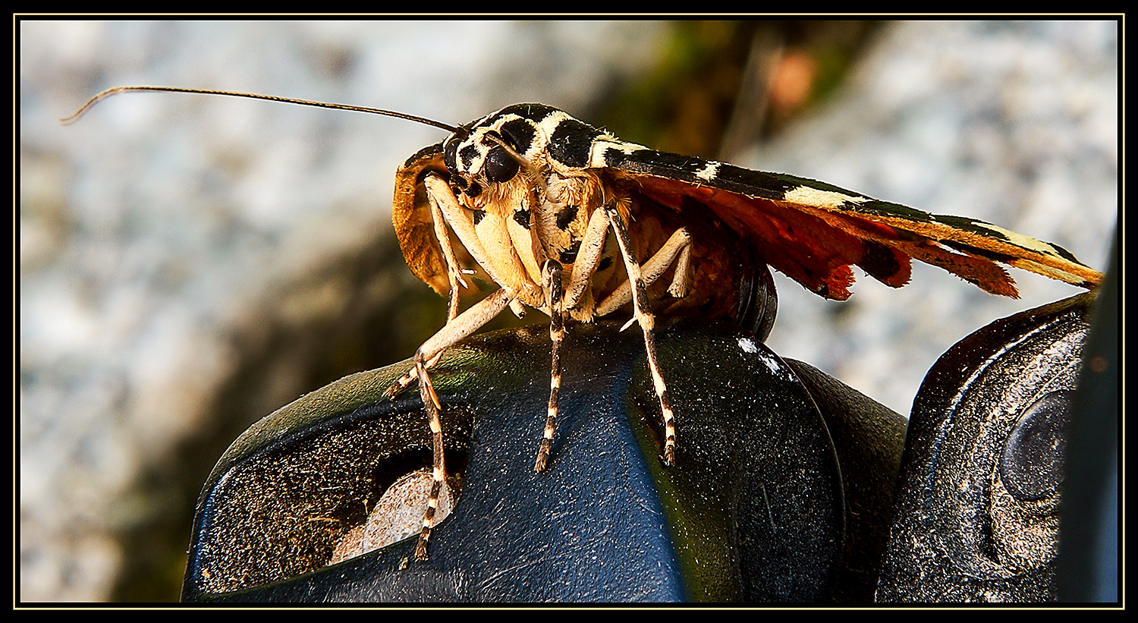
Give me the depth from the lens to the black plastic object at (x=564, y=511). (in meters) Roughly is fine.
0.05 m
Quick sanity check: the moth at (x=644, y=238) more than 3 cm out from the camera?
yes
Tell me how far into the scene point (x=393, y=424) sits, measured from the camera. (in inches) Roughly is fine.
2 in
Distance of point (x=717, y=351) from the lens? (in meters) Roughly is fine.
0.06 m
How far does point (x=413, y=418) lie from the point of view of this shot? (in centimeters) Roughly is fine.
6 cm
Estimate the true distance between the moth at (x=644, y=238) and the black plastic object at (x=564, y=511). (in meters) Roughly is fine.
0.02 m
